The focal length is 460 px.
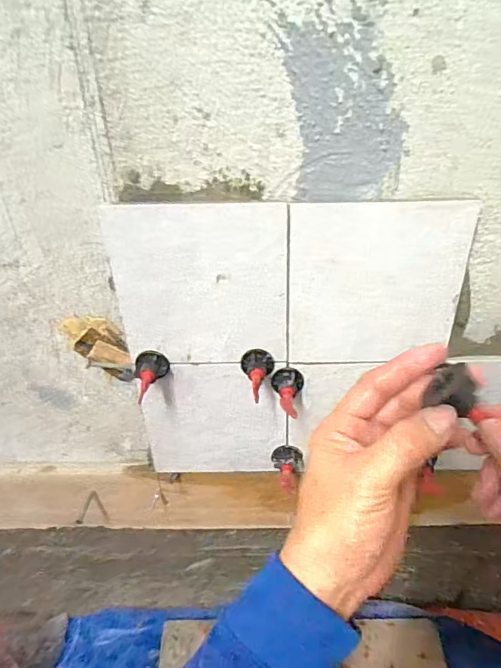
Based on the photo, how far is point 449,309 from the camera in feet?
1.34

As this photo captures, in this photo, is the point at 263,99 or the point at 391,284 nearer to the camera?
the point at 263,99

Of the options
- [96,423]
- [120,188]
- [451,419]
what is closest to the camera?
[451,419]

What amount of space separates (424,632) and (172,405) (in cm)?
56.2

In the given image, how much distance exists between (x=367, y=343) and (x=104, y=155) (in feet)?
0.88

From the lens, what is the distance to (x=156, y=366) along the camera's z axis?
43.2 cm

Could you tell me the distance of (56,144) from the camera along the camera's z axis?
375 mm

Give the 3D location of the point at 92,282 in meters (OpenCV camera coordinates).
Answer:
(-0.142, -0.045, 0.432)

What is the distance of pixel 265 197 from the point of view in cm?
38.7

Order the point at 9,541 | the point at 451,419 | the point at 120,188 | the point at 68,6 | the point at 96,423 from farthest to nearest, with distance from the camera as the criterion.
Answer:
the point at 9,541 → the point at 96,423 → the point at 120,188 → the point at 68,6 → the point at 451,419

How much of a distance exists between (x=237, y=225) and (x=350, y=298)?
0.12 metres

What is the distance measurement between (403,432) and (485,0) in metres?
0.29

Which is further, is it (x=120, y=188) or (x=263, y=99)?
(x=120, y=188)

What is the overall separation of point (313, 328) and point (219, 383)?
109mm

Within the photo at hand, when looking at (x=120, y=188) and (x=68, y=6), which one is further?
(x=120, y=188)

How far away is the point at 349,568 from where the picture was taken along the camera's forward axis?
23.9cm

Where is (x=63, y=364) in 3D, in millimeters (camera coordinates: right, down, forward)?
(-189, 32, 480)

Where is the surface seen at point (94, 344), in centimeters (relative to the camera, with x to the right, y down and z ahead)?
(-14.6, 1.1, 44.5)

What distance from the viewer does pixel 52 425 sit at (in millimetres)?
516

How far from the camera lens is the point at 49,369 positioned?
19.03 inches

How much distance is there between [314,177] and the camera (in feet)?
1.24

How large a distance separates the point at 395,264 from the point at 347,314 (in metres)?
0.06

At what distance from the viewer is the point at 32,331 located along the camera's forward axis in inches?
18.09
